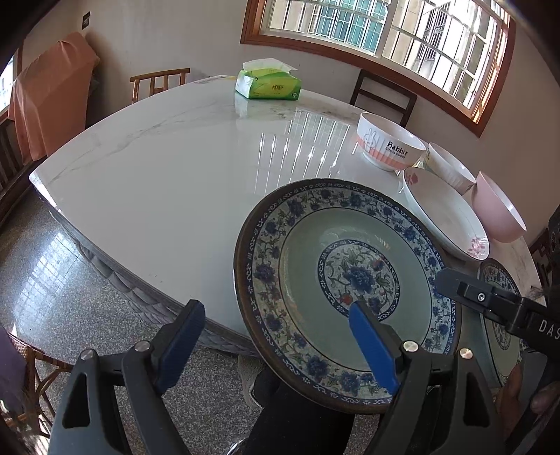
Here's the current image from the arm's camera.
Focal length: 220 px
Query: Now find how far the spot at pixel (116, 161) is from the blue-flowered plate at (350, 280).
Result: approx 301 mm
Query: how far away is the green tissue pack at (268, 84) from the camera in this shot
Result: About 383 mm.
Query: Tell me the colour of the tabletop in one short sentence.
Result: The tabletop is white.
Query: I'd like the distance from the camera to the spot at pixel (232, 118).
Result: Close to 316 mm.
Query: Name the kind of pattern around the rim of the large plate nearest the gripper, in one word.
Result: Floral
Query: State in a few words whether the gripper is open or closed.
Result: It is open.
Query: What distance is the spot at pixel (332, 401) from the camera at?
Result: 85 mm or so.
